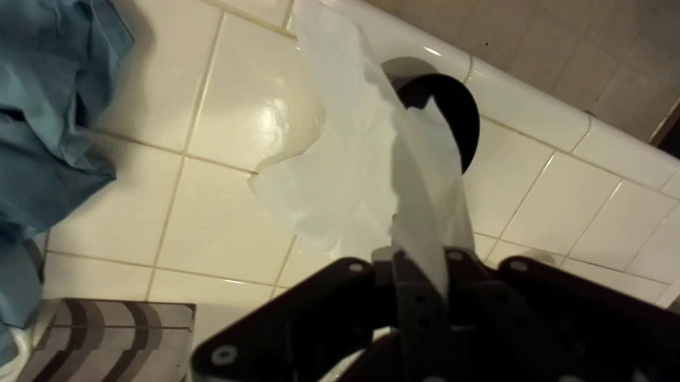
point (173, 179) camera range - 31.2 cm
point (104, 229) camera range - 31.9 cm
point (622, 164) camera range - 41.7 cm
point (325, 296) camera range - 10.6 cm
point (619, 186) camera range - 43.1 cm
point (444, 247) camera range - 13.5 cm
